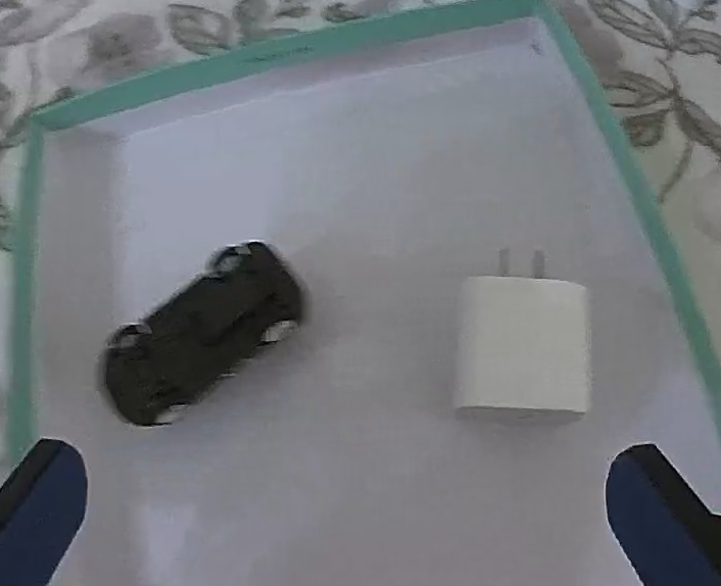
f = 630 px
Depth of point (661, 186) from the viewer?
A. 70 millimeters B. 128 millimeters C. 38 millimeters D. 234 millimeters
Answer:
D
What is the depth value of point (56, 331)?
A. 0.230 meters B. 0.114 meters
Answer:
A
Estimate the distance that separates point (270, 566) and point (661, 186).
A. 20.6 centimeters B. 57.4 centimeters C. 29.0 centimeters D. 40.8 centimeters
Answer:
A
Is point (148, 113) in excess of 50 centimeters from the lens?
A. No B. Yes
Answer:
A
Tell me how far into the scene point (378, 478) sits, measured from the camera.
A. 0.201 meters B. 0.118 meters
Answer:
A
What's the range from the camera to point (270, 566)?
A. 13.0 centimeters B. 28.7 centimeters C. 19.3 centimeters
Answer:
C
